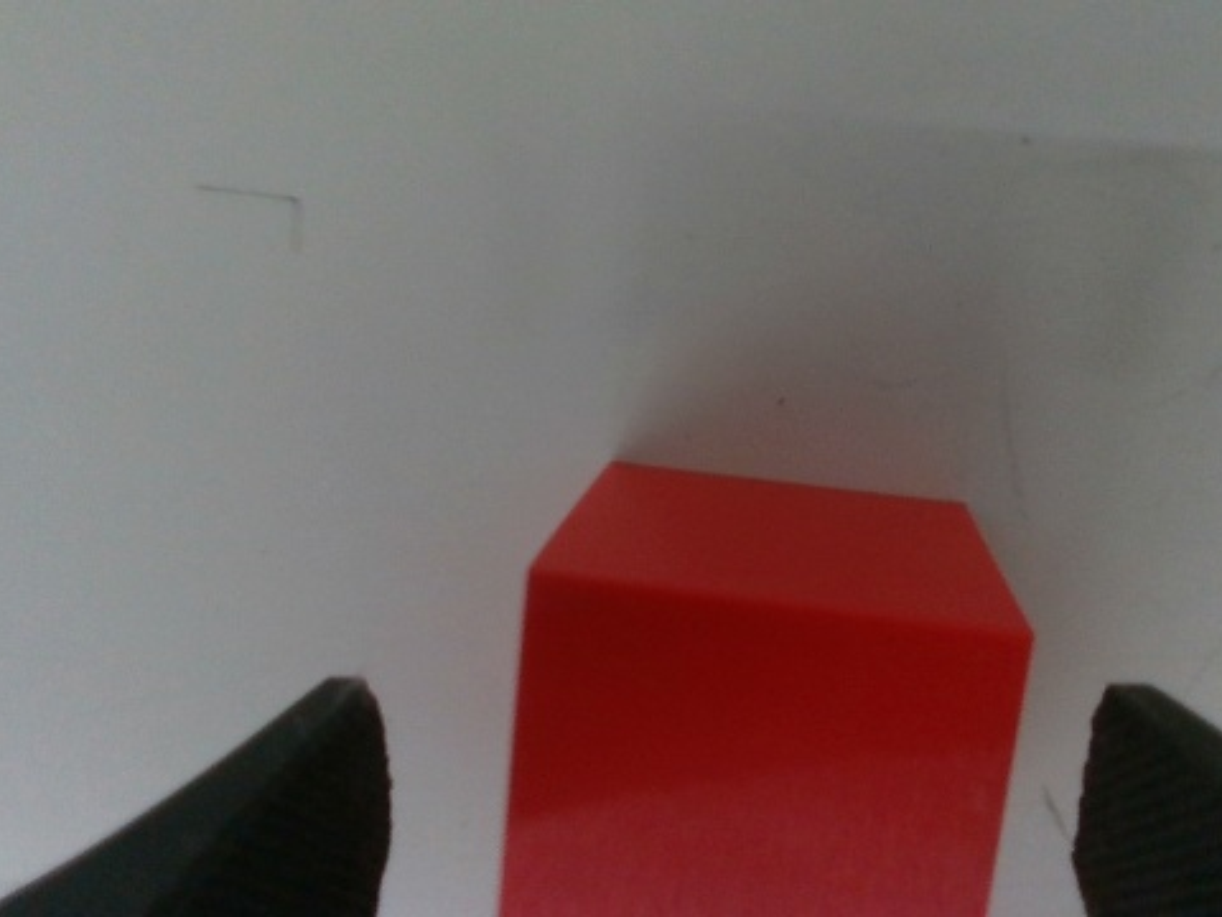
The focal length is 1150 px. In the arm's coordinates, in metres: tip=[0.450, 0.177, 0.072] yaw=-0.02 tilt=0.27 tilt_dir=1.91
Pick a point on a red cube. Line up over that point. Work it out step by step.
Red cube: at (765, 701)
Spot straight below the gripper: (726, 775)
Offset right in the picture ≈ 0.004 m
Offset up in the picture ≈ 0.010 m
Picture right, in the arm's axes = (cos(yaw), sin(yaw)) = (cos(-0.02), sin(-0.02)) = (1.000, -0.020)
Picture up, in the arm's axes = (-sin(yaw), cos(yaw)) = (0.020, 1.000)
Move = offset right × picture right + offset up × picture up = 0.004 × (1.000, -0.020) + 0.010 × (0.020, 1.000) = (0.004, 0.010) m
New position = tip + move = (0.450, 0.177) + (0.004, 0.010) = (0.454, 0.187) m
Distance to move = √(0.004² + 0.010²) = 0.011 m
Lined up before moving (within 0.02 m)? 0.011 < 0.02, so yes
